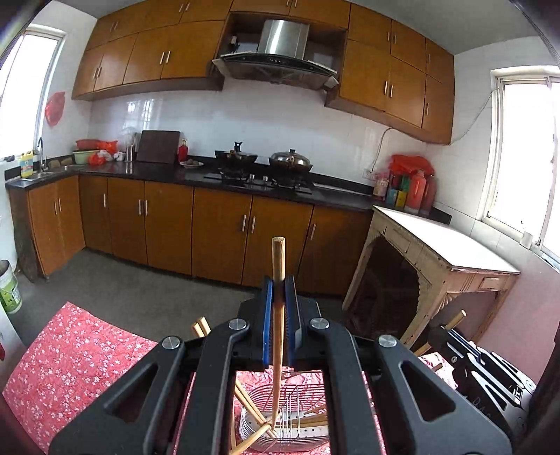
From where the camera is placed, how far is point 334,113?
5.209 ft

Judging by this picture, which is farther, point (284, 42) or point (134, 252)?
point (134, 252)

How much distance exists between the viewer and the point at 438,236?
2.901ft

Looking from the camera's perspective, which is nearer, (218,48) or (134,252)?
(218,48)

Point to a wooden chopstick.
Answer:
(278,315)

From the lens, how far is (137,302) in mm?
1101

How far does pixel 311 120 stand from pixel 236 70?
73.3 cm

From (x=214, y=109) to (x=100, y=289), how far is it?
5.391ft

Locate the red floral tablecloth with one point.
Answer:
(70,356)

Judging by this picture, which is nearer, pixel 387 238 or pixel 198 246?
pixel 387 238

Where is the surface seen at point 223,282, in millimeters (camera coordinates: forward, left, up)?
(1536, 419, -411)

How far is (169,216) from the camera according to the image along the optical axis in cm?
127.9

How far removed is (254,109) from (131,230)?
1340 mm

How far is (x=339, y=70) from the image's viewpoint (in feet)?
3.898

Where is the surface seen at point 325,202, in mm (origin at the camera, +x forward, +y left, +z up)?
(1282, -277, 150)

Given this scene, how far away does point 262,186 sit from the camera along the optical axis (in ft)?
4.386

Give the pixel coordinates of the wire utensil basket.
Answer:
[308, 430]

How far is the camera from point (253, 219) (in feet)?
4.279

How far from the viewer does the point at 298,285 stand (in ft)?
4.910

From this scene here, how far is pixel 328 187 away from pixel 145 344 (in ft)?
5.452
